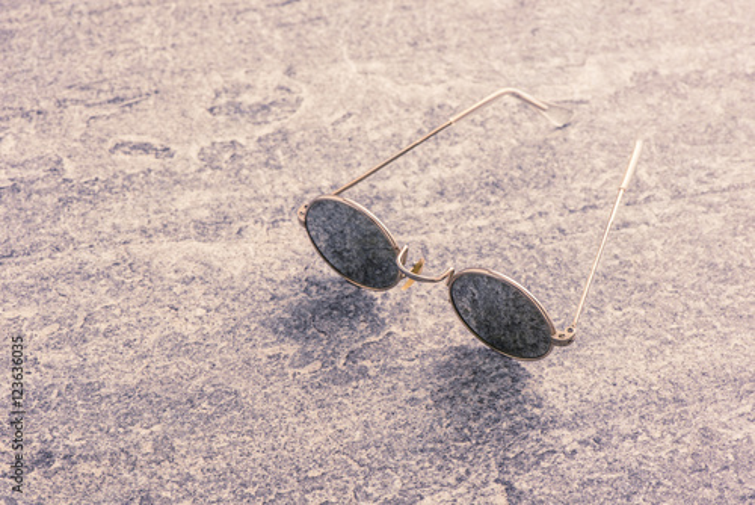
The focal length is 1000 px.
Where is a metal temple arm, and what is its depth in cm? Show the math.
Pixel: (541, 106)
Edges: (332, 194), (568, 109)
Size in the image = sqrt((568 - 332)^2 + (194 - 109)^2) = 251 px
True size ≈ 12.0 cm
Depth = focal length * true size / size in the image = 1000 * 12.0 / 251 = 47.8 cm
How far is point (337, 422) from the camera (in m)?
0.391
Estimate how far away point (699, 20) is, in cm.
53.5
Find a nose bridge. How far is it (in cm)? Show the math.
Pixel: (417, 275)
Edges: (396, 260), (449, 280)
Size in the image = sqrt((449 - 396)^2 + (280 - 260)^2) = 57 px
True size ≈ 2.2 cm
Depth = focal length * true size / size in the image = 1000 * 2.2 / 57 = 38.6 cm
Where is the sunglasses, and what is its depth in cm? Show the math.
Pixel: (467, 288)
Edges: (298, 212), (585, 300)
Size in the image = sqrt((585 - 298)^2 + (300 - 212)^2) = 300 px
True size ≈ 12.1 cm
Depth = focal length * true size / size in the image = 1000 * 12.1 / 300 = 40.3 cm
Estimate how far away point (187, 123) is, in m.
0.484
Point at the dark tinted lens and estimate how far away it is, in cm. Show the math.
Pixel: (502, 315)
Edges: (455, 280), (548, 350)
Size in the image = sqrt((548 - 455)^2 + (350 - 280)^2) = 116 px
True size ≈ 4.6 cm
Depth = focal length * true size / size in the image = 1000 * 4.6 / 116 = 39.7 cm
